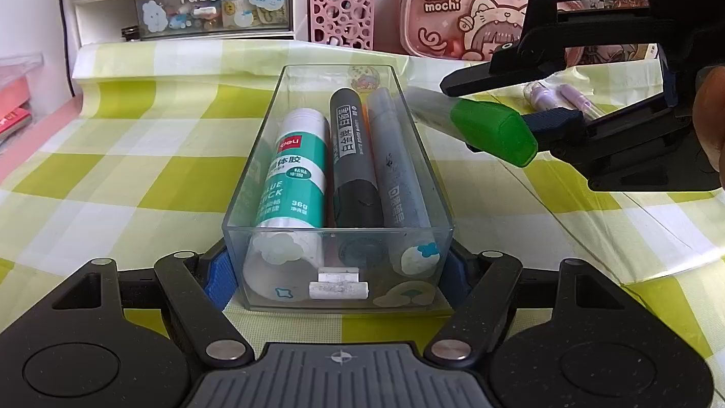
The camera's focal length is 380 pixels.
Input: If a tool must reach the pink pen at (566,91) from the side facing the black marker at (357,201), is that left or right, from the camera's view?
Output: Left
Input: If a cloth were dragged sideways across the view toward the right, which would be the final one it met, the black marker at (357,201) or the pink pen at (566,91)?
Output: The pink pen
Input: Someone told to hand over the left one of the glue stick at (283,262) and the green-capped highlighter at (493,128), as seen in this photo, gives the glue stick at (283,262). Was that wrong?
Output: No
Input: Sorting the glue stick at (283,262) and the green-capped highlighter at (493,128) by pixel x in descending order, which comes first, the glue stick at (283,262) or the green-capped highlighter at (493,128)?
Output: The green-capped highlighter
